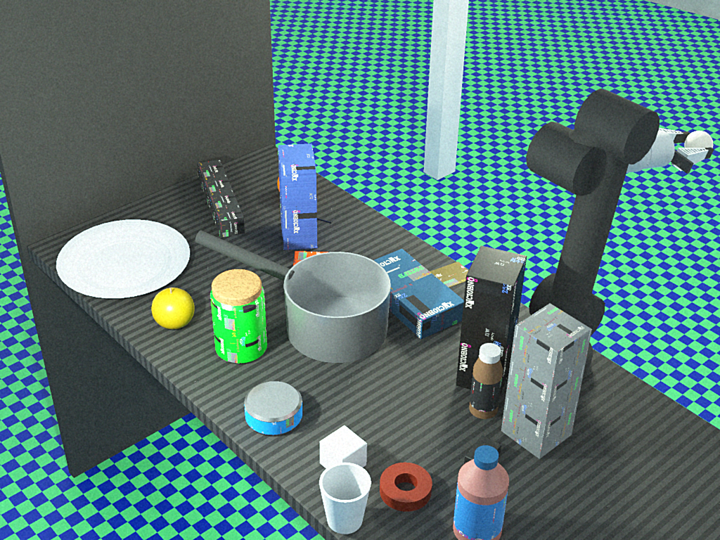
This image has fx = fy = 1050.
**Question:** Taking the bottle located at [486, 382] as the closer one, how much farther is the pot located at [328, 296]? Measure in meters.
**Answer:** Around 0.26 meters deeper.

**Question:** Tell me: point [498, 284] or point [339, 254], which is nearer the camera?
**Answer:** Point [498, 284] is the nearer one.

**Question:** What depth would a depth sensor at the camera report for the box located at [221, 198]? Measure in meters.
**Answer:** Looks like 1.96 meters.

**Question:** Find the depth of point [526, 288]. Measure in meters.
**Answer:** It's roughly 2.82 meters from the lens.

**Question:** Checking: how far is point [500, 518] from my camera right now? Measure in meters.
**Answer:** Its depth is about 1.36 meters.

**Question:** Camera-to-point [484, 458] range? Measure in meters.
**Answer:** Roughly 1.31 meters.

